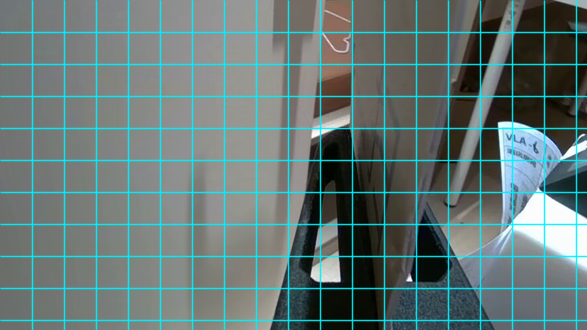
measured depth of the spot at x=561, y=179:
0.253 m
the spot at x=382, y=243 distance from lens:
0.088 m
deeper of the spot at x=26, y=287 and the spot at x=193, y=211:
the spot at x=193, y=211
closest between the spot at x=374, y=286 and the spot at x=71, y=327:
the spot at x=374, y=286
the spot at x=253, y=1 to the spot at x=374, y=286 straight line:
0.538 m
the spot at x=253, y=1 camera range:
0.569 m
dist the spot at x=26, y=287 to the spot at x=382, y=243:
0.554 m
